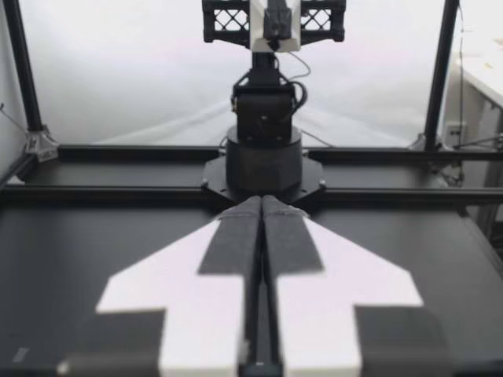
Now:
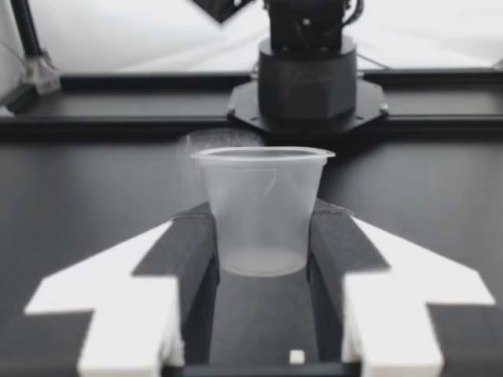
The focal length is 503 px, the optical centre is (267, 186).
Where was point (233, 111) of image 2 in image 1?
[206, 184]
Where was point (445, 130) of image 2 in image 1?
[368, 201]
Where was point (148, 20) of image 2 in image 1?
[133, 100]
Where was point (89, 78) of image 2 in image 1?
[82, 149]
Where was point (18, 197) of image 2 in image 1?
[38, 254]
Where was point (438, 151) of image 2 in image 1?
[362, 218]
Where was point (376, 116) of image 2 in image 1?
[317, 189]
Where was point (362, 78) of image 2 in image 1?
[307, 155]
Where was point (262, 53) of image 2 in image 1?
[230, 140]
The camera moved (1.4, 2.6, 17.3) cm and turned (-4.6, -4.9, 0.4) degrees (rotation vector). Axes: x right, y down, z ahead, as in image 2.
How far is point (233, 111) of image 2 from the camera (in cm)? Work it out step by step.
Same point in image 1: (206, 184)
Lens distortion: small
Without the rotation = (206, 184) rotated by (4.6, 4.9, -0.4) degrees = (249, 144)
Parallax in y = 144 - 111 = 33 px
Pixels from centre = 144 - 186 = -42 px
Depth = (focal length * move down - pixels from centre * move ahead) / parallax = (503 * 2.6 - (-42) * 17.3) / 33 = (1307.8 - (-726.6)) / 33 = 2034.4 / 33 = 61.6 cm
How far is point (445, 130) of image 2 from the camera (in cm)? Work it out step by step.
Same point in image 1: (368, 201)
Lens distortion: small
Without the rotation = (368, 201) rotated by (4.6, 4.9, -0.4) degrees = (414, 160)
Parallax in x = 414 - 445 = -31 px
Pixels from centre = 414 - 267 = 147 px
Depth = (focal length * move right - pixels from centre * move ahead) / parallax = (503 * 1.4 - 147 * 17.3) / (-31) = (704.2 - 2543.1) / (-31) = -1838.9 / (-31) = 59.3 cm
